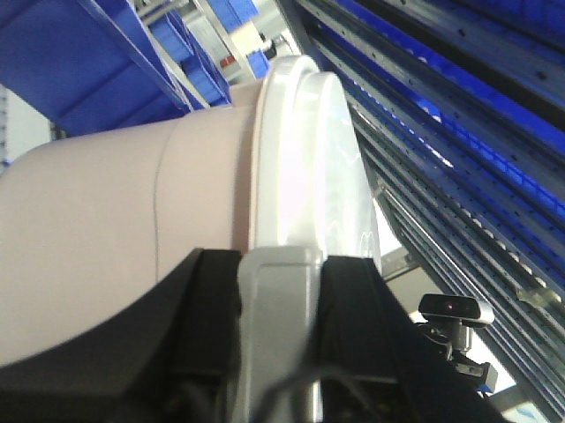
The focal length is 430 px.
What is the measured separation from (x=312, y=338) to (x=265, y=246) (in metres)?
0.028

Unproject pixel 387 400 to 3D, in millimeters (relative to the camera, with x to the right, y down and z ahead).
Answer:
(18, 33, 71)

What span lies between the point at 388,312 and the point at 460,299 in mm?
447

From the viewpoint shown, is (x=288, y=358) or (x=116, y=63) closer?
(x=288, y=358)

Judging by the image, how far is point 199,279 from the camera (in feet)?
0.330

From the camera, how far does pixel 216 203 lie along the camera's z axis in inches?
7.08

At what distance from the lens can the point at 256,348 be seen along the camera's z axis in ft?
0.333

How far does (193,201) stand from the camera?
0.619 feet

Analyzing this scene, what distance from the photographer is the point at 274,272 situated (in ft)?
0.353

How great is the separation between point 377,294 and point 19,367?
68mm

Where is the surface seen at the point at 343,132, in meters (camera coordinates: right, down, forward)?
(0.035, -0.029, 0.215)

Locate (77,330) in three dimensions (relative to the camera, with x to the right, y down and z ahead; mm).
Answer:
(-93, 66, 210)

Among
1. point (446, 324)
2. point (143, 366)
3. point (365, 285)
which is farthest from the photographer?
point (446, 324)

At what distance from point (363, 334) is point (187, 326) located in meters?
0.034

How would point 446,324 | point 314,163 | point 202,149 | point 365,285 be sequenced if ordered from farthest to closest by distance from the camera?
point 446,324 → point 202,149 → point 314,163 → point 365,285

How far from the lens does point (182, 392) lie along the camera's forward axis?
0.073 meters

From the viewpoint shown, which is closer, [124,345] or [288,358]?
[124,345]

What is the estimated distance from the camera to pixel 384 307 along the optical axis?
0.092 meters

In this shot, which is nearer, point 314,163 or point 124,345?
point 124,345

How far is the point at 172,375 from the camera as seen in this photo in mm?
74

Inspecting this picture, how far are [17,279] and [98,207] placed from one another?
5.5cm

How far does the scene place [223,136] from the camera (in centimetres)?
19.3

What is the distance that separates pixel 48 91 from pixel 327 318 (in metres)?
0.634
